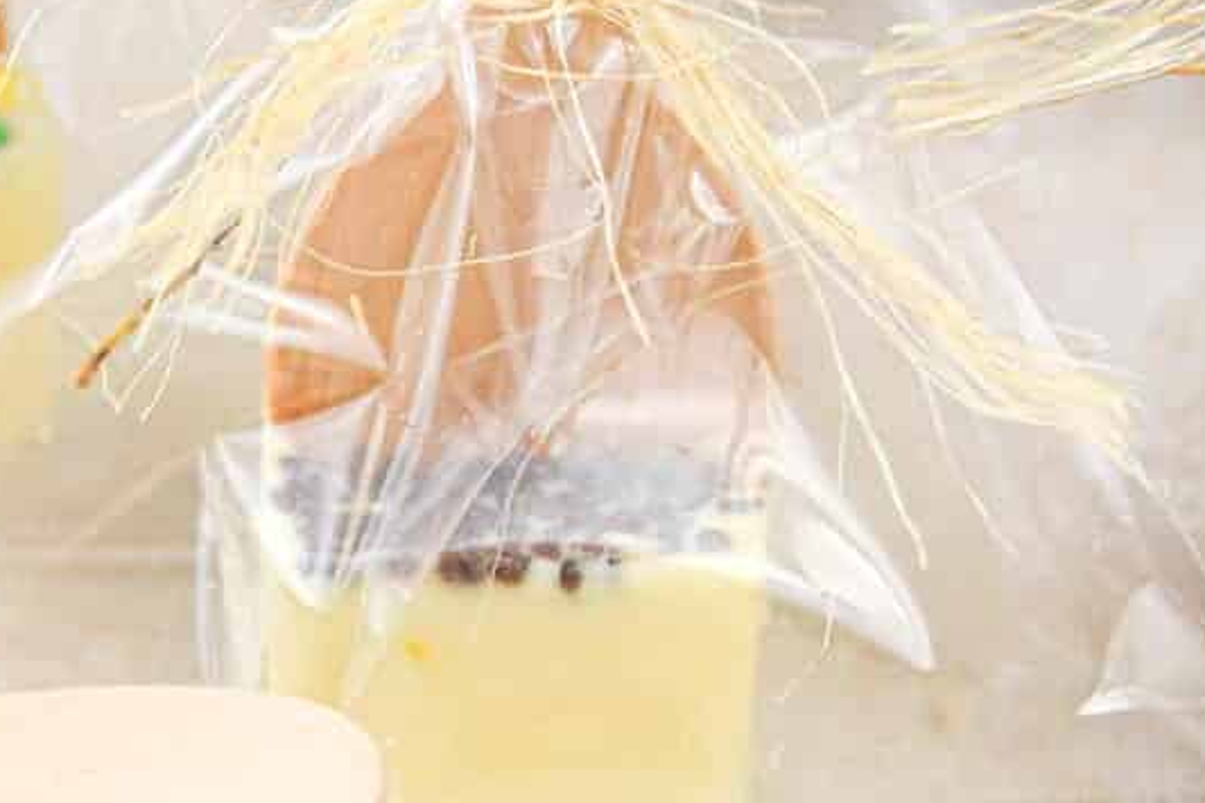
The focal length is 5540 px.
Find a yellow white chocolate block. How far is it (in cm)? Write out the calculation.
Position in the image: (521, 663)
Edge pixels: (229, 609), (758, 709)
Apparent size = √((758 - 229)² + (709 - 609)²) = 538 px
Real size ≈ 3.2 cm
Depth = focal length × real size / apparent size = 5540 × 3.2 / 538 = 33.0 cm
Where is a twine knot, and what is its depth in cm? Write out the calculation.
Position in the image: (668, 73)
Edge pixels: (238, 80), (1124, 406)
Apparent size = √((1124 - 238)² + (406 - 80)²) = 944 px
Real size ≈ 5.6 cm
Depth = focal length × real size / apparent size = 5540 × 5.6 / 944 = 32.9 cm
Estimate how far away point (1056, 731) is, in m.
0.339
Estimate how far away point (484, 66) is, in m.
0.326
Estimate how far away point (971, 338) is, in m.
0.329
